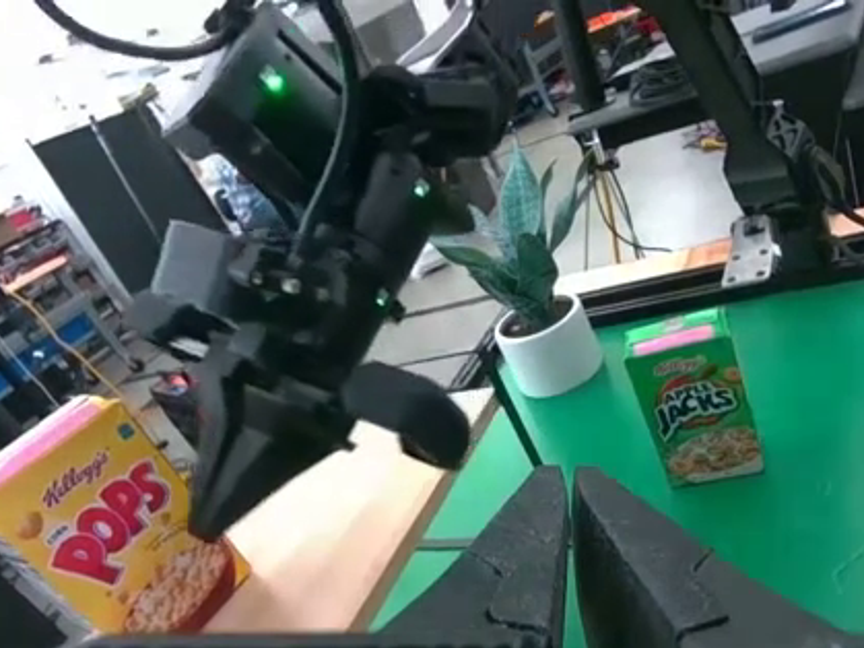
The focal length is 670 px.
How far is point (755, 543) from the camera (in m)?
0.440
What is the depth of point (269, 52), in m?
0.289
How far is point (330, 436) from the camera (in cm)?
32.0
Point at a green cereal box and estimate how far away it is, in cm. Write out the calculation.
Location: (681, 364)
Opposite edges: (643, 414), (742, 387)
Size in pixels = sqrt((742 - 643)^2 + (414 - 387)^2) = 103 px
True size: about 7.1 cm
Distance = focal length * true size / size in pixels = 670 * 7.1 / 103 = 46.2 cm
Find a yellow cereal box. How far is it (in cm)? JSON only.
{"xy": [110, 492], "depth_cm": 32.3}
